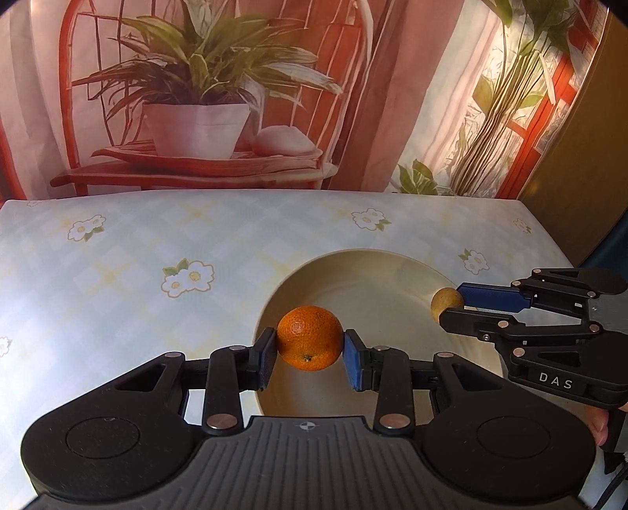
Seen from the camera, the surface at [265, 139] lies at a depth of 14.6 in.
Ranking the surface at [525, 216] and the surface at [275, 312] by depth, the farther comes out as the surface at [525, 216].
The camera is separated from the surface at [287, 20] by 9.8 in.
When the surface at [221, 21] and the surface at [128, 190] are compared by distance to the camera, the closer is the surface at [221, 21].
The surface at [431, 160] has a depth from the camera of 18.7 in.
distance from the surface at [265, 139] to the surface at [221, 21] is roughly 6.9 in
